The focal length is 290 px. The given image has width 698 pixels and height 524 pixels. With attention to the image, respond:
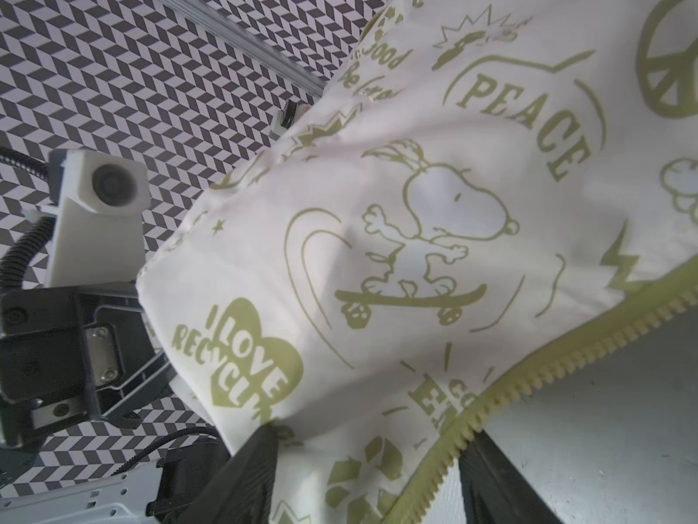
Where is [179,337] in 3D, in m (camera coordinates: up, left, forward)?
(-0.026, 0.060, 0.105)

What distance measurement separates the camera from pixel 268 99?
2.422 feet

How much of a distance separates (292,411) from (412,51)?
0.154 meters

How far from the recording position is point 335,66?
28.03 inches

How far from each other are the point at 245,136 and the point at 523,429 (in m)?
0.750

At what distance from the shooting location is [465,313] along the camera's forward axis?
0.088m

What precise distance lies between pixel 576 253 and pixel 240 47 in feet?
2.725

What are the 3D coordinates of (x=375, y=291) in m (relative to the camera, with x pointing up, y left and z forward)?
(-0.008, -0.009, 0.089)

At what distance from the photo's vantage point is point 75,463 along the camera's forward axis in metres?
0.529

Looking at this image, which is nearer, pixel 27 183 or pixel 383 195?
pixel 383 195

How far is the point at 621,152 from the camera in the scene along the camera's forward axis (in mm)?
83

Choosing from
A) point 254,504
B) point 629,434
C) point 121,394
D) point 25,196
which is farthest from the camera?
point 25,196

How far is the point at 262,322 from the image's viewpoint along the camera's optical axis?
0.095 meters

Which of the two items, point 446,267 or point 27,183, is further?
point 27,183

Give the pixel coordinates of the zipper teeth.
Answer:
[597, 350]

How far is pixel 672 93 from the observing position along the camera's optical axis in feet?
0.262

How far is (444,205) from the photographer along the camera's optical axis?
3.50 inches

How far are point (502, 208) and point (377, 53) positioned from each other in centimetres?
11.6
